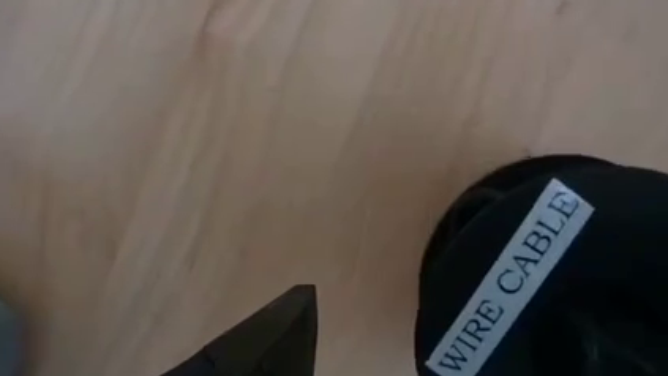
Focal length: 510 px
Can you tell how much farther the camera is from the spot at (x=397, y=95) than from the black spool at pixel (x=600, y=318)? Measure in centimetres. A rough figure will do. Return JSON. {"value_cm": 5}
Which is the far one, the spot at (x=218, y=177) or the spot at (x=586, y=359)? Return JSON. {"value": "spot at (x=218, y=177)"}
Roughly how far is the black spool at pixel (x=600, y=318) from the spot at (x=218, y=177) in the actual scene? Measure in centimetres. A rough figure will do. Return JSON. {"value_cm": 9}
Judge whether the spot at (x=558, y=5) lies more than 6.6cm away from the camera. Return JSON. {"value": true}
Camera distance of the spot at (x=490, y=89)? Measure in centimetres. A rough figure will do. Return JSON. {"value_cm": 12}
